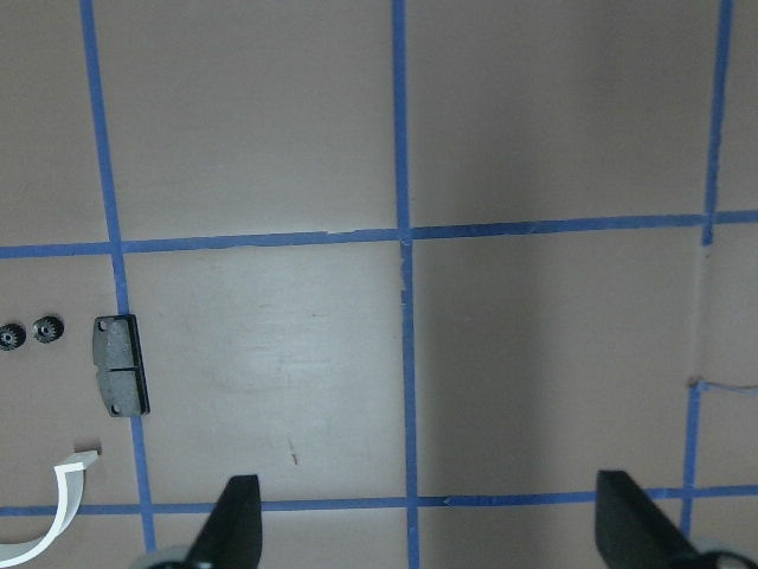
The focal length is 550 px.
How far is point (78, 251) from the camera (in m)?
0.457
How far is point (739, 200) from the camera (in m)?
0.436
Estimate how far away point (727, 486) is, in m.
0.478
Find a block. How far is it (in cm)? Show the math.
Pixel: (122, 365)
Edge pixels: (110, 316), (127, 416)
Size in pixels = √((127 − 110)² + (416 − 316)²) = 101 px
Actual size ≈ 8.8 cm
Depth = focal length × actual size / size in pixels = 550 × 8.8 / 101 = 47.9 cm
